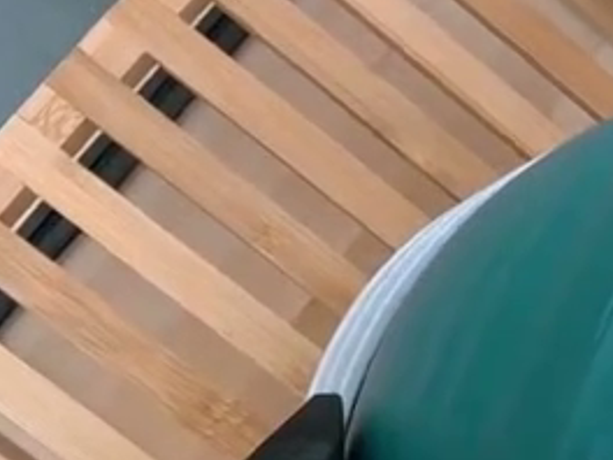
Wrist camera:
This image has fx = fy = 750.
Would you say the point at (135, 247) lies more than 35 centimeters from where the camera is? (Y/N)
N.
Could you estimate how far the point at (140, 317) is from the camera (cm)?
Maybe 22.0 centimeters.
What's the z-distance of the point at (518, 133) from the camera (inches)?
Somewhere near 9.7 inches.
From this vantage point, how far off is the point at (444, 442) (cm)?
It's roughly 7.9 centimeters from the lens.
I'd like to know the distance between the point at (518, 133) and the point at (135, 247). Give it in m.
Estimated: 0.127 meters.
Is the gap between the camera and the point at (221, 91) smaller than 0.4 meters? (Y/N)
Y.
